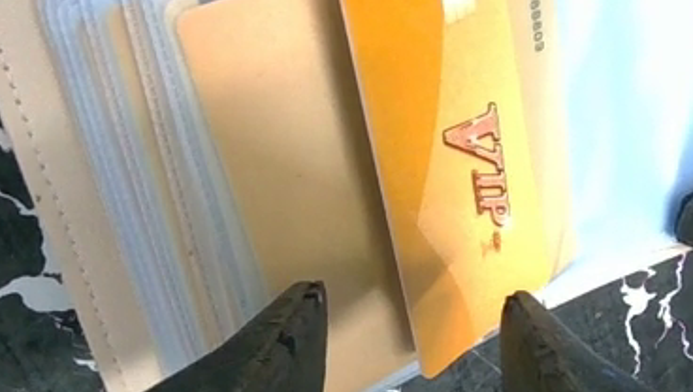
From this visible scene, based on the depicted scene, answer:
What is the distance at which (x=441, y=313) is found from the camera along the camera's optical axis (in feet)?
0.55

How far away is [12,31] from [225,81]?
0.04 m

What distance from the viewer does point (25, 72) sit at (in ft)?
0.46

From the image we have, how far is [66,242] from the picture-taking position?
15.2 centimetres

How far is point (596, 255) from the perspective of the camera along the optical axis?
0.640ft

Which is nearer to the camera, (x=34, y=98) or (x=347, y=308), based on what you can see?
(x=34, y=98)

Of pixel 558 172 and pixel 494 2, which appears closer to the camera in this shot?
pixel 494 2

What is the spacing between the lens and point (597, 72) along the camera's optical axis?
0.17 meters

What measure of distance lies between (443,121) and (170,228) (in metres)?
0.06

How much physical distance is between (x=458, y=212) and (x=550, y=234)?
0.03m

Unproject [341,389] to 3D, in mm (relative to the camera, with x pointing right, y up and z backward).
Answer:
(-1, -43, -180)

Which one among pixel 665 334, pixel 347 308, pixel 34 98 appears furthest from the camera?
pixel 665 334

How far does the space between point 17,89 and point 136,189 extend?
0.03 metres

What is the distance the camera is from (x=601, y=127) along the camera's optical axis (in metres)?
0.18

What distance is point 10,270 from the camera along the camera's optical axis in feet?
0.52

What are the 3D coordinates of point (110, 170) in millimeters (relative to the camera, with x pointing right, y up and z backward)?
(-41, 4, -147)

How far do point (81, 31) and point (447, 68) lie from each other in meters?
0.06

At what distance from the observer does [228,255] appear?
0.16m

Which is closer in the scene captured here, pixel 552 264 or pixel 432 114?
pixel 432 114

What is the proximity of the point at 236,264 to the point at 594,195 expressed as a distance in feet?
0.28

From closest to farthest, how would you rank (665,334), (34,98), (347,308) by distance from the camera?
(34,98) → (347,308) → (665,334)

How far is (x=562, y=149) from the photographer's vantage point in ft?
0.58

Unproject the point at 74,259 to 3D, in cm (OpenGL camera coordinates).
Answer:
(-4.9, -1.2, -15.4)
